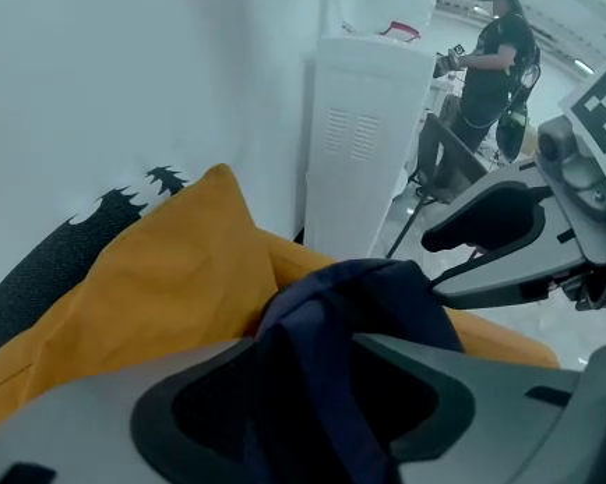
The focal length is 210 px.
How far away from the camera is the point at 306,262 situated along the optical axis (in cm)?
30.5

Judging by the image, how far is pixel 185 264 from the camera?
0.155 m

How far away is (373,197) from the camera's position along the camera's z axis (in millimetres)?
643

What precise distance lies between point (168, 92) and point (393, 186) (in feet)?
1.910

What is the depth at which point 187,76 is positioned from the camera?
0.788 feet

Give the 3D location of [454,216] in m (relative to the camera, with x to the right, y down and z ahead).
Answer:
(0.122, -0.019, 0.149)

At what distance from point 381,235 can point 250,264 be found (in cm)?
116.0

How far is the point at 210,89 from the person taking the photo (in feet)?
0.944

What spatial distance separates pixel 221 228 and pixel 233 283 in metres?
0.055

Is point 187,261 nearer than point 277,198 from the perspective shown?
Yes

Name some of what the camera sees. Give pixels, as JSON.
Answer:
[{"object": "white water dispenser", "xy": [362, 120]}, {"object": "backpack", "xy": [341, 332]}, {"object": "person", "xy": [496, 36]}]

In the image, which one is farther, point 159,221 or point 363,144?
point 363,144

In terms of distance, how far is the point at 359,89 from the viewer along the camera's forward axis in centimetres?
44.3

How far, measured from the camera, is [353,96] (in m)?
0.461

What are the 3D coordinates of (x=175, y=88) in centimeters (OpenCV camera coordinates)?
(-18.5, -22.2, 23.5)

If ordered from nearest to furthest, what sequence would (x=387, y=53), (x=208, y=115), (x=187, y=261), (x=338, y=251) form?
(x=187, y=261) < (x=208, y=115) < (x=387, y=53) < (x=338, y=251)

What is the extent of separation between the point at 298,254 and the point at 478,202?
236 mm

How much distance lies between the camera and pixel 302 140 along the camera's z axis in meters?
0.652
